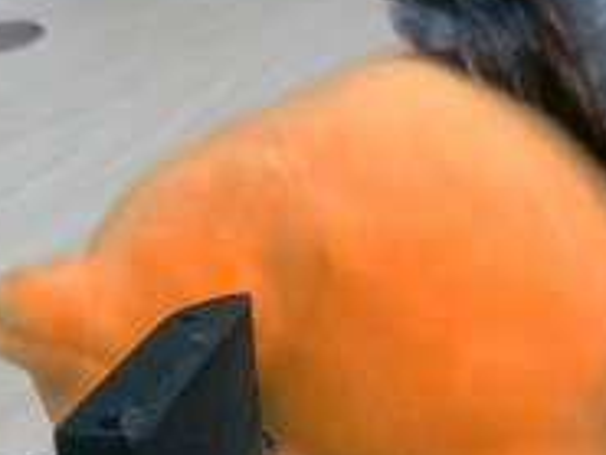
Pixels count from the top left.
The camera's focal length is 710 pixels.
Can you tell how far the spot at pixel [21, 443] is from the camera? [m] Answer in a sentence.
From where the picture was taken, the spot at pixel [21, 443] is about 0.202 meters away.

How much distance separates the camera from the spot at pixel [522, 211]? [m] Answer in a sentence.
The depth of the spot at pixel [522, 211] is 0.109 meters.

Tell me the distance from the viewpoint to the spot at pixel [345, 443]. [m] Answer in a sentence.
The spot at pixel [345, 443] appears at a camera distance of 0.091 meters.

Along the viewing direction, how far away is the spot at pixel [119, 106]? [m] Answer in a sentence.
The spot at pixel [119, 106] lies at roughly 0.363 meters from the camera.

Nearer to camera: the spot at pixel [132, 207], or the spot at pixel [437, 50]? Answer in a sentence.
Checking the spot at pixel [132, 207] against the spot at pixel [437, 50], the one with less depth is the spot at pixel [132, 207].

For the log: distance between the spot at pixel [132, 207] and the spot at pixel [345, 443]? [m] Answer in a sentence.
A straight line from the spot at pixel [132, 207] to the spot at pixel [345, 443] would be 0.044 meters long.

Let me know the depth of the spot at pixel [371, 119]. [m] Answer in a sentence.
The z-distance from the camera to the spot at pixel [371, 119] is 0.118 meters.

how far apart the spot at pixel [21, 443] and the spot at pixel [371, 119]
[m] Answer in a sentence.
The estimated distance from the spot at pixel [371, 119] to the spot at pixel [21, 443] is 0.143 meters.

